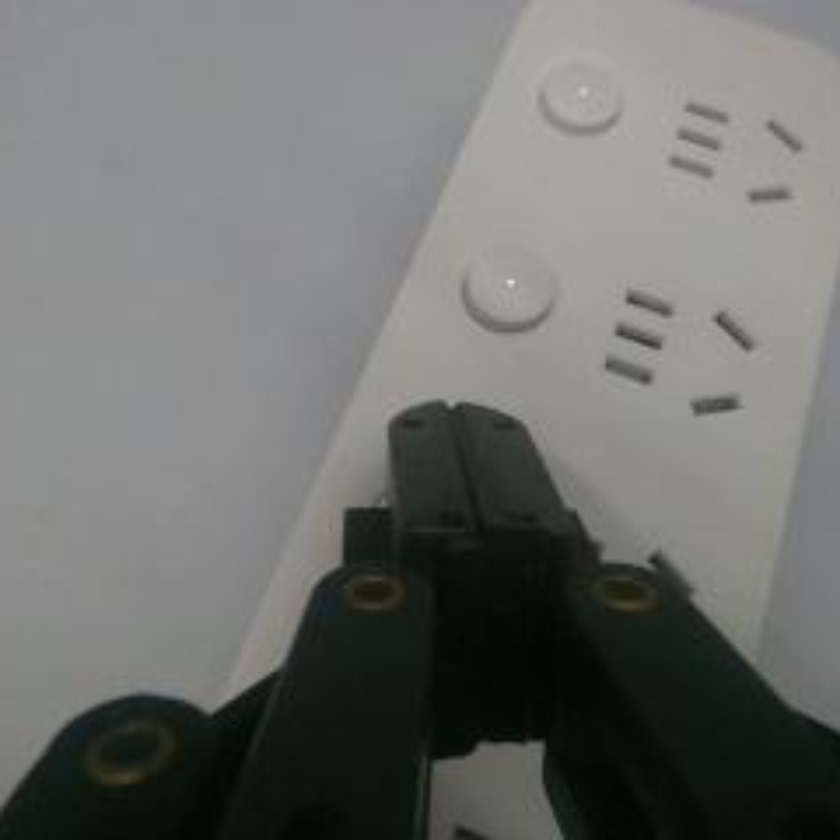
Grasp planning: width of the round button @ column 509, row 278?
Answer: 14 mm
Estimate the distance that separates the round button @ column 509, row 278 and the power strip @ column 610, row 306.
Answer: 17 mm
